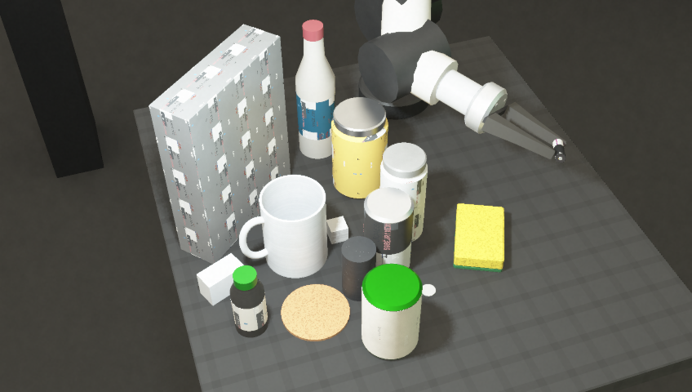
Tell me the distance from the viewpoint to the block at [337, 229]. Measure in millimeters. Approx. 1211 millimetres
Which is the closer of the two, the spot at [175, 318] or the coaster at [315, 313]? The coaster at [315, 313]
Does the can at [389, 224] lie farther from the camera than the spot at [682, 376]? No
Camera-to-battery at [559, 150] range? Measure in millimeters. Approx. 1155 millimetres
Tell me the distance between the camera and the spot at [276, 47]. Measure in millimeters. Approx. 1133 millimetres
please estimate depth for the spot at [303, 207]
Measure in millimeters. Approx. 1203 millimetres
Tell me the distance from the viewpoint to the spot at [209, 92]. Measure in millimeters. Approx. 1047 millimetres
